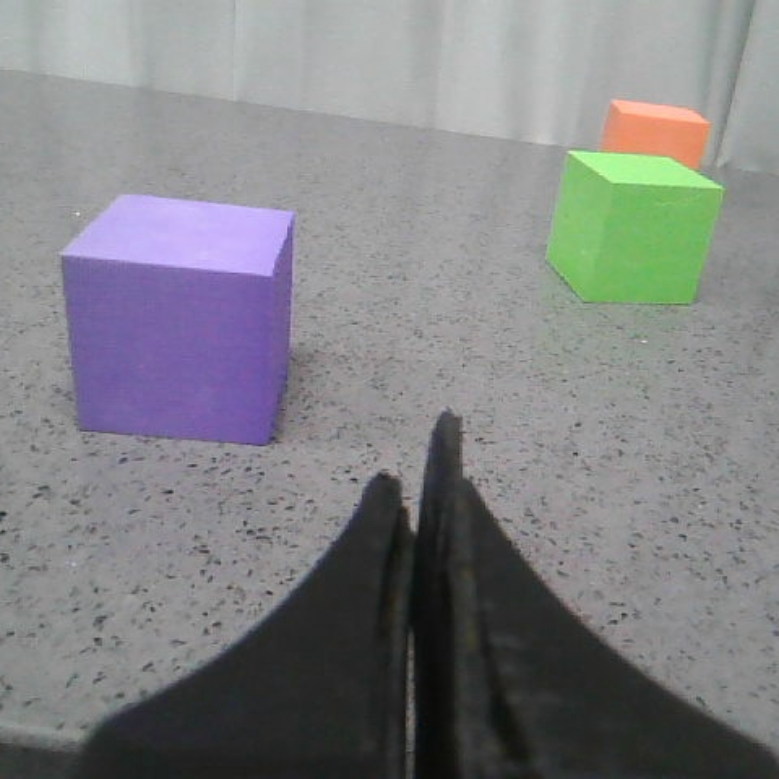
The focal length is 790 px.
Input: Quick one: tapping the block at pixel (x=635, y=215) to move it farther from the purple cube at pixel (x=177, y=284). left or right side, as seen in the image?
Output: left
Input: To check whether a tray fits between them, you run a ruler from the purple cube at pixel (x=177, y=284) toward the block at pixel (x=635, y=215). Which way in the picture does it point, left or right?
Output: right
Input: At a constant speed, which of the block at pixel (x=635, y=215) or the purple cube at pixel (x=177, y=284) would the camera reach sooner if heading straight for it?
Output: the purple cube
